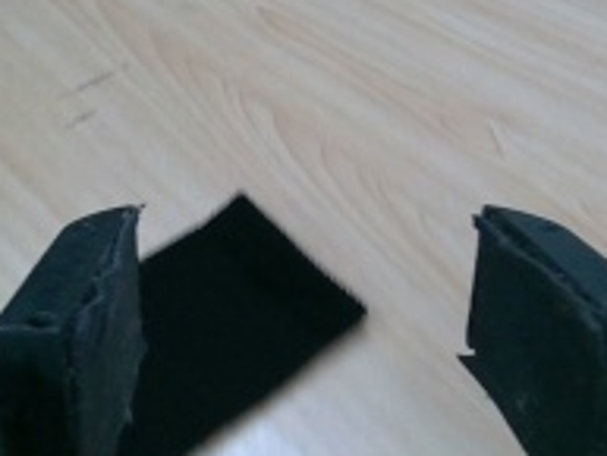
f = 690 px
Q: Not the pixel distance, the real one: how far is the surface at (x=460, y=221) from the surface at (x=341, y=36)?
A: Approx. 130 mm
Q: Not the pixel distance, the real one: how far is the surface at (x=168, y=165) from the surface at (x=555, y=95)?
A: Approx. 176 mm
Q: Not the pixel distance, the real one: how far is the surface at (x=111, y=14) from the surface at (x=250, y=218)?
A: Approx. 171 mm
